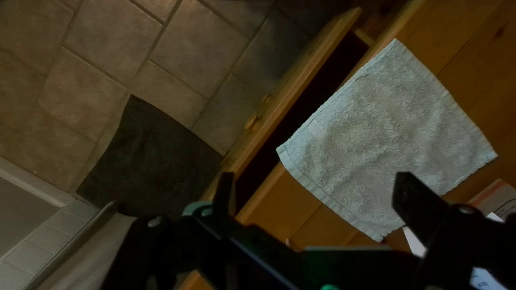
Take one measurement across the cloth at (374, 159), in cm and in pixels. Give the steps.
True size ≈ 23.1 cm
Opposite edges: (325, 203), (449, 94)
Size in the image = √((449 − 325)² + (203 − 94)²) = 165 px
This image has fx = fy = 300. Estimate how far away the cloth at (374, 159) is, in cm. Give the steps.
Distance from the camera = focal length × true size / size in the image = 300 × 23.1 / 165 = 42.0 cm
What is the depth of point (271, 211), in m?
0.464
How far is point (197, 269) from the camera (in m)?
0.118
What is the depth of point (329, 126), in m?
0.412
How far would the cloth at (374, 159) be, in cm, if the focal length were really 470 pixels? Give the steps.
Distance from the camera = focal length × true size / size in the image = 470 × 23.1 / 165 = 65.8 cm
